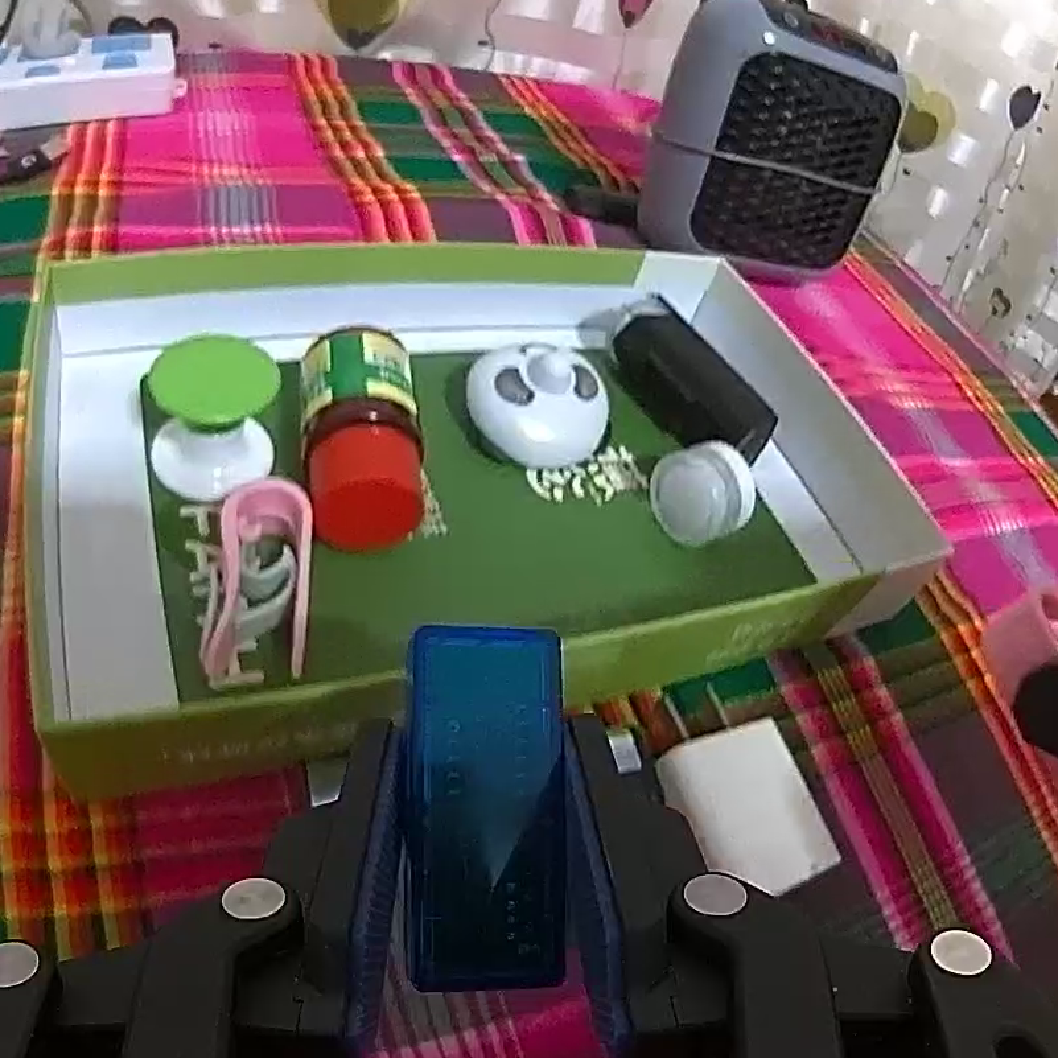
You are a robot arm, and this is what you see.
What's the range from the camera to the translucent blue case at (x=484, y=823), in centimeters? 10.3
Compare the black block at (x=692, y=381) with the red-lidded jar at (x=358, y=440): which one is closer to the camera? red-lidded jar
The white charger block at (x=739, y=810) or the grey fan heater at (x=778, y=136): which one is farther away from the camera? grey fan heater
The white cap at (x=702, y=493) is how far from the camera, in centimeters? 22.0
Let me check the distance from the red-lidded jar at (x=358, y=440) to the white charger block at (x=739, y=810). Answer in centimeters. 12.1
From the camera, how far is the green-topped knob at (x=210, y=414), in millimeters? 184
